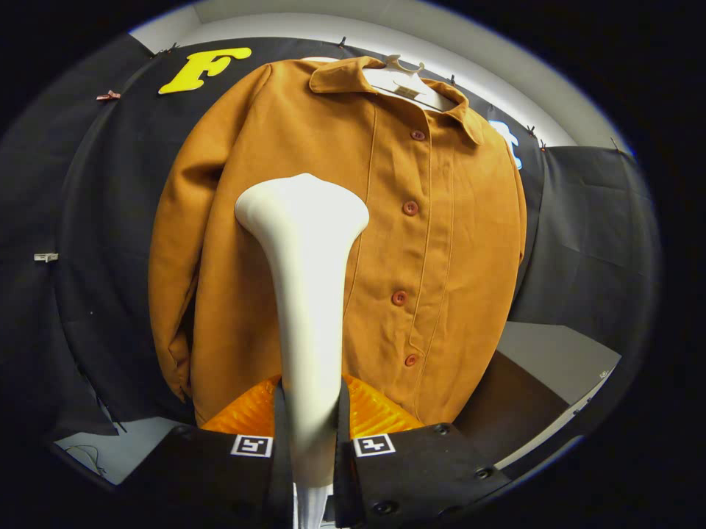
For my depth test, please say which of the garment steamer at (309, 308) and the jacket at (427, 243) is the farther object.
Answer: The jacket.
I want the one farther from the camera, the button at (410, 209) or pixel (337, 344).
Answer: The button at (410, 209).
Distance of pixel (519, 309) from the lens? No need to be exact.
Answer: 851 mm.
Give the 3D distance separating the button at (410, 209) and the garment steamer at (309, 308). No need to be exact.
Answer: 155 mm.
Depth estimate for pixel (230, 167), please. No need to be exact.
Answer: 170 mm.
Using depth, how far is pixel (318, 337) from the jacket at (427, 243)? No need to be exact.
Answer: 158 mm.
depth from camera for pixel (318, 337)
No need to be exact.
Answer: 113 mm.
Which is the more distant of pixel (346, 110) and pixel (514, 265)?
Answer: Pixel (514, 265).
